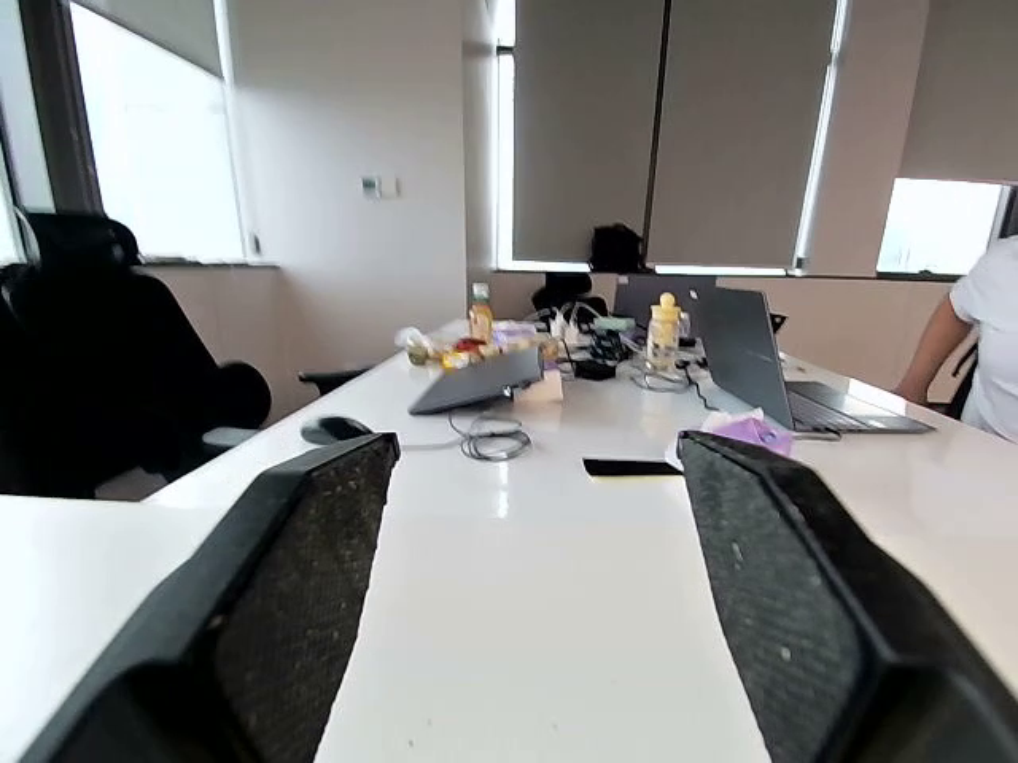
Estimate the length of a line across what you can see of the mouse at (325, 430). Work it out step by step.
Actual span ≈ 7.5 cm
Edges: (303, 435), (359, 423)
Apparent span = √((359 − 303)² + (435 − 423)²) = 57 px
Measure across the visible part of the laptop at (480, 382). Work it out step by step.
Actual span ≈ 24.3 cm
Edges: (409, 407), (542, 362)
Apparent span = √((542 − 409)² + (407 − 362)²) = 140 px
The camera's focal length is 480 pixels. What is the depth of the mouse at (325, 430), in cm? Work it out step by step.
Distance = focal length × actual span ÷ apparent span = 480 × 7.5 ÷ 57 = 63.2 cm
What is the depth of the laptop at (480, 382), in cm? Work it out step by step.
Distance = focal length × actual span ÷ apparent span = 480 × 24.3 ÷ 140 = 83.3 cm
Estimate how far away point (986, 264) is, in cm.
106.3
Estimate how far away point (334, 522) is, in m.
0.07
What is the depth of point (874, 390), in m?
1.02
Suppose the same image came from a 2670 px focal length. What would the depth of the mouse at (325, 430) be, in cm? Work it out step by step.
Distance = focal length × actual span ÷ apparent span = 2670 × 7.5 ÷ 57 = 351.3 cm
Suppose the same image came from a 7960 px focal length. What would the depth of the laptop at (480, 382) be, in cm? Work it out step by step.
Distance = focal length × actual span ÷ apparent span = 7960 × 24.3 ÷ 140 = 1381.6 cm
